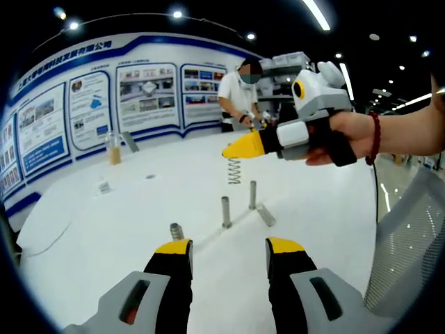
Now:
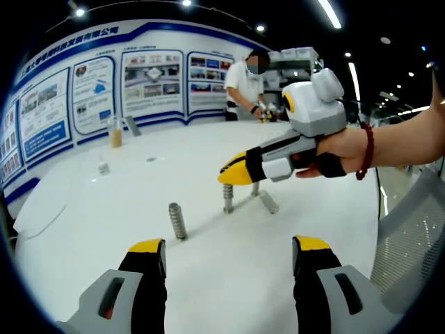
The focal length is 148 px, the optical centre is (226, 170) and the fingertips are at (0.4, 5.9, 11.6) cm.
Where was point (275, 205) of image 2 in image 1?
[272, 217]
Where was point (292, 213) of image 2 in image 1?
[289, 224]
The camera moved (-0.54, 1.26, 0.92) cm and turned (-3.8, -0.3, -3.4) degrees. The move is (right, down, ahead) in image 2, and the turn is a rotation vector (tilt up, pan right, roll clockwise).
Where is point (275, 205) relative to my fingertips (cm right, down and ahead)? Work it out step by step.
Same point in image 1: (272, 217)
Lens distortion: small
Corrected for the turn = (272, 217) rotated by (3.8, 0.3, 3.4) degrees = (269, 209)
Parallax in x = 269 - 275 = -6 px, too small to triangulate
Depth ≈ 23.5 cm
Right of the camera ≈ 8.3 cm
Down from the camera ≈ 5.9 cm
Offset = (right, down, depth) - fingertips = (8.3, 5.9, 23.5) - (0.4, 5.9, 11.6) = (7.9, 0.0, 11.9) cm
If I closed now, would that point be between the fingertips? no
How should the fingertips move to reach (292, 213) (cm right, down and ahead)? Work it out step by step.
Same point in image 1: (289, 224)
Lens distortion: too large to triangulate
Depth ≈ 22.4 cm
Right of the camera ≈ 11.2 cm
Down from the camera ≈ 7.3 cm
Offset = (right, down, depth) - fingertips = (11.2, 7.3, 22.4) - (0.4, 5.9, 11.6) = (10.8, 1.4, 10.8) cm
If I closed now, would that point be between the fingertips? no
